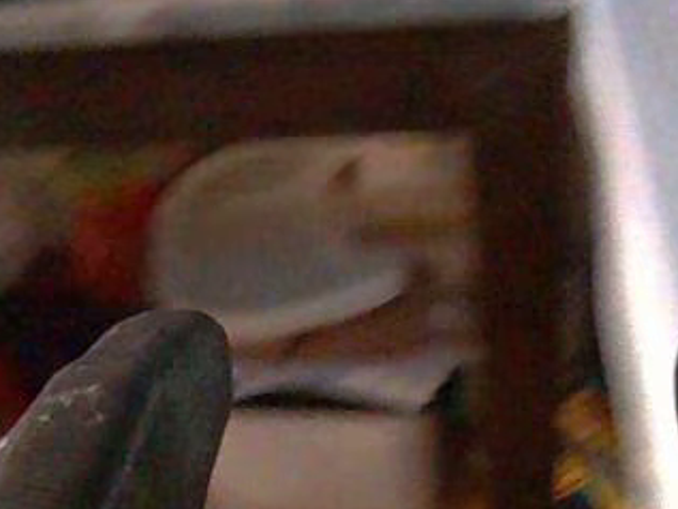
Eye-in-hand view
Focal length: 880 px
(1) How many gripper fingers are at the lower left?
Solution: Just one
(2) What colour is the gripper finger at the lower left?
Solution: It is dark grey with a few pale scuffs.
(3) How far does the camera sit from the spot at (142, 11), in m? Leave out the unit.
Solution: 0.516
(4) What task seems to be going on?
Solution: Possibly reaching for a pale, rounded object
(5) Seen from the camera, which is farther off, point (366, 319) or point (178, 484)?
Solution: point (366, 319)
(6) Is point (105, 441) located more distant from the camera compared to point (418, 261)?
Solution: no
